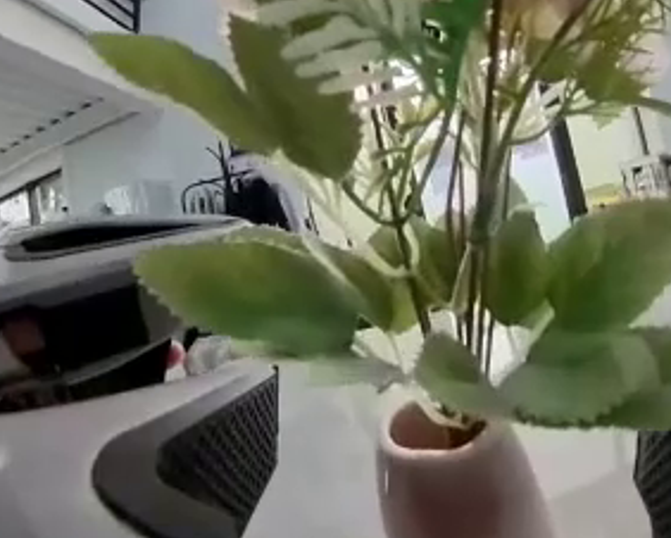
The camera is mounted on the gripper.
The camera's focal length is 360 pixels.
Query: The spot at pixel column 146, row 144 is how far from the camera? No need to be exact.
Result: Approximately 321 centimetres.
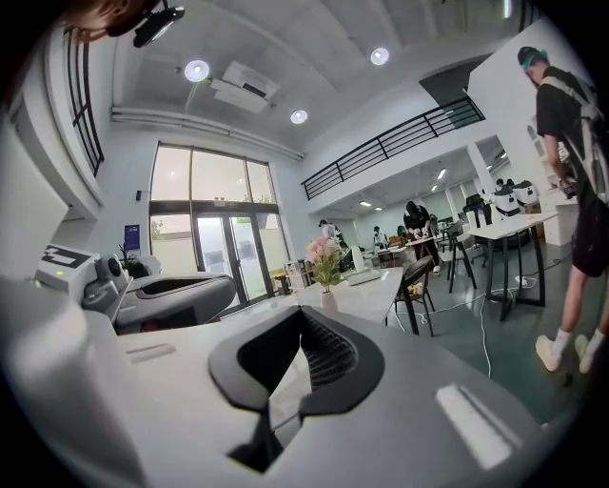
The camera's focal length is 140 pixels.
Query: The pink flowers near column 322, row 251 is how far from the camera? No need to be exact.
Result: Approximately 45 centimetres.
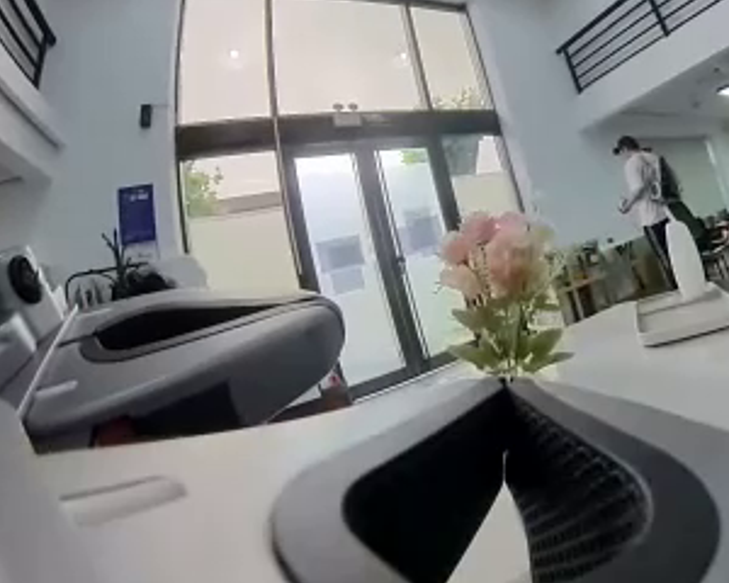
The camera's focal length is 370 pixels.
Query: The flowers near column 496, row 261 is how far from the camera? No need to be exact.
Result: Approximately 33 centimetres.
